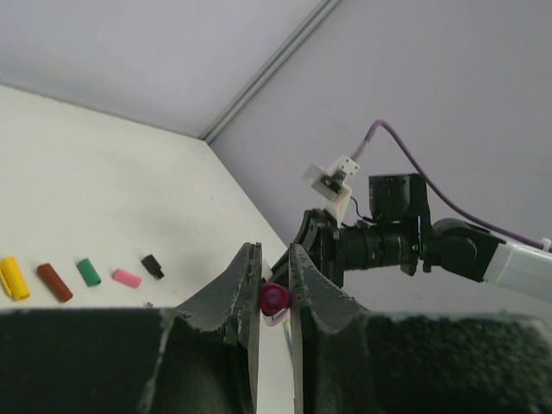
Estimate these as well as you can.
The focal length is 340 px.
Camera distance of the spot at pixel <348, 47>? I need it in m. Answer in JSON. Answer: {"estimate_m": 0.794}
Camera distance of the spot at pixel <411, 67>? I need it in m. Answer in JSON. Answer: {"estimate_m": 0.740}
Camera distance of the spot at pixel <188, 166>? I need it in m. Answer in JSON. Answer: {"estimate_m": 0.733}
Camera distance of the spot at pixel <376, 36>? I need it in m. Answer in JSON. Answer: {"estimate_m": 0.768}
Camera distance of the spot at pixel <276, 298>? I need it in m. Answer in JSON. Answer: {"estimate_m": 0.121}
